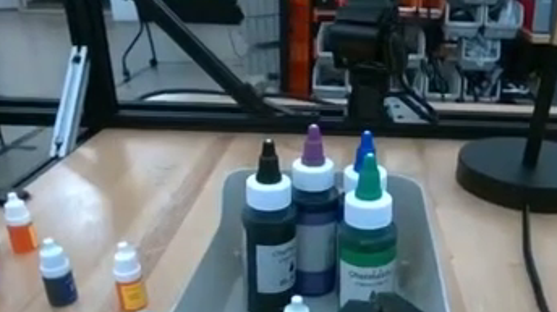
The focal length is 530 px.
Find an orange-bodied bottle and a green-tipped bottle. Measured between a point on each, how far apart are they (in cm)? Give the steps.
Orange-bodied bottle: pixel (18, 217), depth ≈ 41.8 cm
Green-tipped bottle: pixel (366, 244), depth ≈ 29.7 cm
Offset across the image ≈ 26.8 cm
Depth offset = 41.8 - 29.7 = 12.1 cm
Distance = √(offset across the image² + depth offset²) = √(26.8² + 12.1²) = 29.4 cm
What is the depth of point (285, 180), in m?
0.323
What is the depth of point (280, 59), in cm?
248.4
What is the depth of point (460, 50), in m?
2.160
